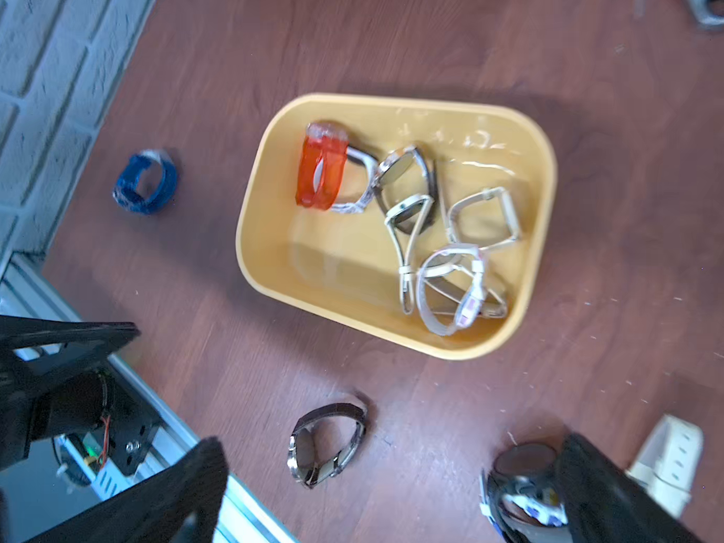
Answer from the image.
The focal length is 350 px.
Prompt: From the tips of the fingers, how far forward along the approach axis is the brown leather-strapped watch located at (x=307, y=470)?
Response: Approximately 133 millimeters.

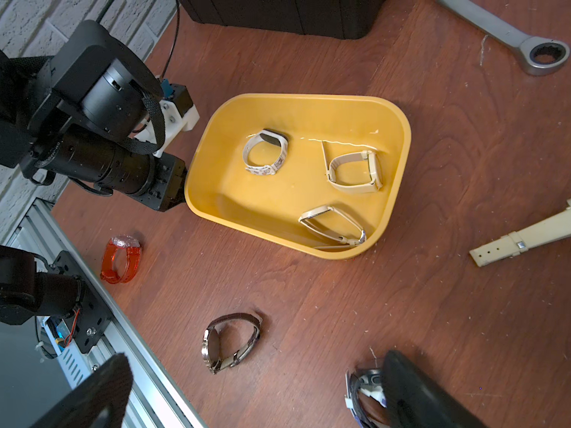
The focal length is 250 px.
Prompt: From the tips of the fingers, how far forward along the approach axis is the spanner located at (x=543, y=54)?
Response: Approximately 250 millimeters.

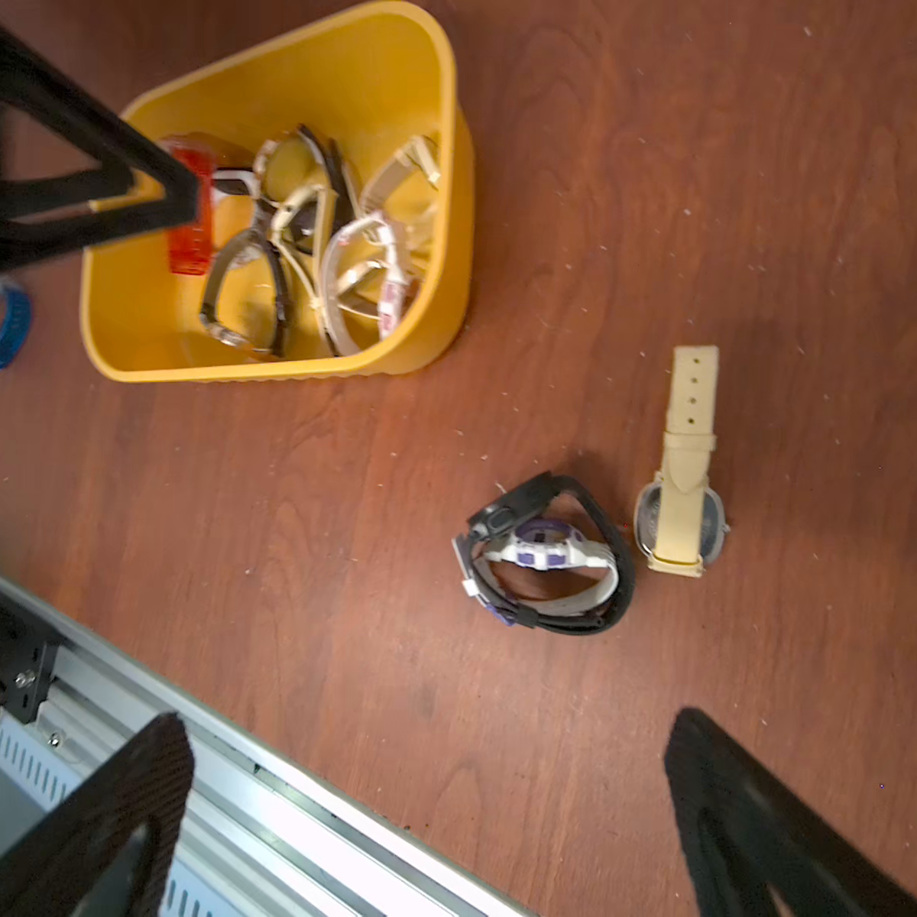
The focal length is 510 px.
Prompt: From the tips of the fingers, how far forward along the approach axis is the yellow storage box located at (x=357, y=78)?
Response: Approximately 269 millimeters.

